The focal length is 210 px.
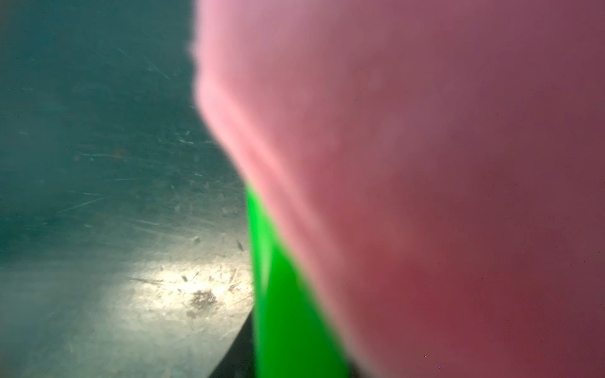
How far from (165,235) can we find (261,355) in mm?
102

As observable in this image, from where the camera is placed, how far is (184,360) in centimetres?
14.9

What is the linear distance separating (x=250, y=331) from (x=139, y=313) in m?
0.12

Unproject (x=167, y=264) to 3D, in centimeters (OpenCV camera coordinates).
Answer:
(-8.6, 5.0, 13.4)

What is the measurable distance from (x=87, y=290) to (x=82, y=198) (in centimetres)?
5.8

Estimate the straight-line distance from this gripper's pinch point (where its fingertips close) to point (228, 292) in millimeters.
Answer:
69

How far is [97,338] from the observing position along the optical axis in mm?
143

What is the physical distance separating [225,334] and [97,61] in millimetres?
170

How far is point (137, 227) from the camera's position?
129 mm

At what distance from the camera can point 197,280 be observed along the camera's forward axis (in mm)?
137

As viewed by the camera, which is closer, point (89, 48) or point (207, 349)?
point (89, 48)

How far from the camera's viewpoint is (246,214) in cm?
12.9

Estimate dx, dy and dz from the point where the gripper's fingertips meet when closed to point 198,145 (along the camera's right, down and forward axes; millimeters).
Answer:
(-58, -69, 27)

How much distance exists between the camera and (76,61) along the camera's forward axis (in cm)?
11.0

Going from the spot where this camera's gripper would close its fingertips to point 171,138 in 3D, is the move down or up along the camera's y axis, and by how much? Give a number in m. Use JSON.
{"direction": "up", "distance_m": 0.073}

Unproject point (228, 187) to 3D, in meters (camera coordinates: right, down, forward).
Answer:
(-0.044, 0.004, 0.126)

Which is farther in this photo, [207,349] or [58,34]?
[207,349]

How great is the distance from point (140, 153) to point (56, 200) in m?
0.06

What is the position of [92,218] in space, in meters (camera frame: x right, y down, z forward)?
(-0.126, 0.021, 0.127)

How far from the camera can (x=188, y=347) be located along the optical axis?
0.15 metres

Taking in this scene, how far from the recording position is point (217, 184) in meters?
0.12

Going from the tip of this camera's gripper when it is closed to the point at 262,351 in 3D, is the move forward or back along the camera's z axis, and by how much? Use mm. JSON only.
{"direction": "back", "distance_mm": 32}

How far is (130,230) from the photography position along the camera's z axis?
129mm
